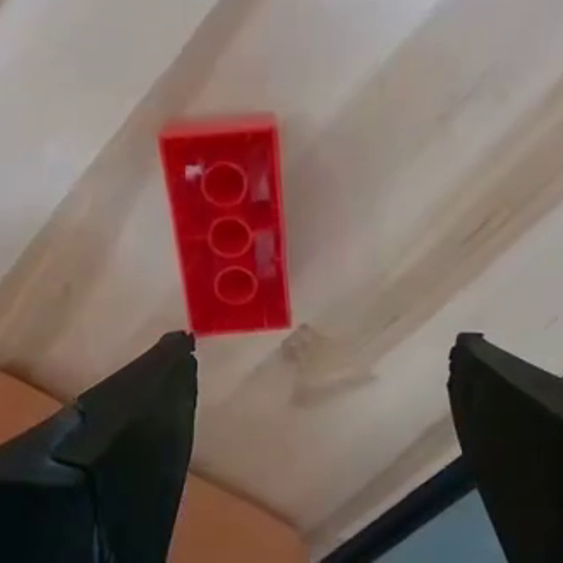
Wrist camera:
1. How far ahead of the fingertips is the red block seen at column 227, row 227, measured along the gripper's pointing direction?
roughly 2.2in
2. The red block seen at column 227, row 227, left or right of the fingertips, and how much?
0.9in left
